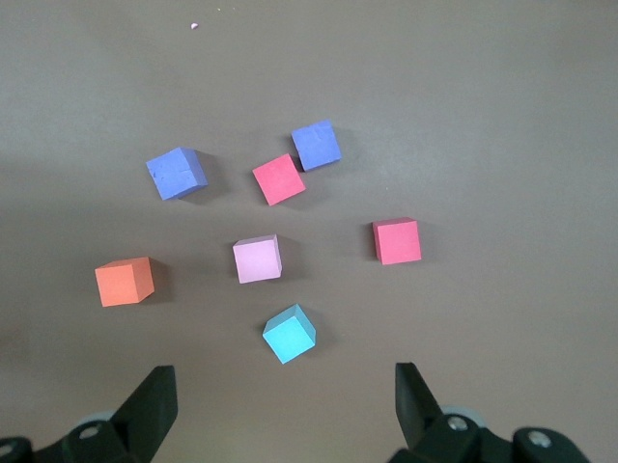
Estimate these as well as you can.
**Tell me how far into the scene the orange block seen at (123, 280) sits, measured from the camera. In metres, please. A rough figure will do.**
about 0.57 metres

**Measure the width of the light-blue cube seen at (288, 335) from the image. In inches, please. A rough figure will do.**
about 3 inches

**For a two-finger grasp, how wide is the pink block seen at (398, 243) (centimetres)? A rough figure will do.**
about 6 centimetres

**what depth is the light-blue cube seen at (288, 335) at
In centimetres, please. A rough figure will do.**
about 59 centimetres

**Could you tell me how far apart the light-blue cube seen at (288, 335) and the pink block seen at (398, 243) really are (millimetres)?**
about 223 millimetres

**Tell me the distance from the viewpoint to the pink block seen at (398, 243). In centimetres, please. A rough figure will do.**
about 56 centimetres

